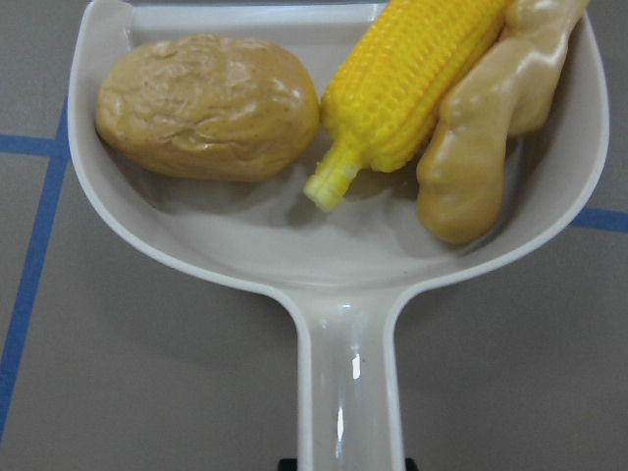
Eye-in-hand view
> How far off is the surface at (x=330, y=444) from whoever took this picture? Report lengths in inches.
5.5 in
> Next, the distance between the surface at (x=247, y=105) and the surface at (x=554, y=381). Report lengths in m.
0.184 m
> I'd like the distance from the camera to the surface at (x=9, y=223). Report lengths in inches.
9.3 in
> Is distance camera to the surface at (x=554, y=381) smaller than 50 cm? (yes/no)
Yes
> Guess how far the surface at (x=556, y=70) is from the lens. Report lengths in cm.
18.4 cm
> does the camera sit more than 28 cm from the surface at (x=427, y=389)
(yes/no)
No
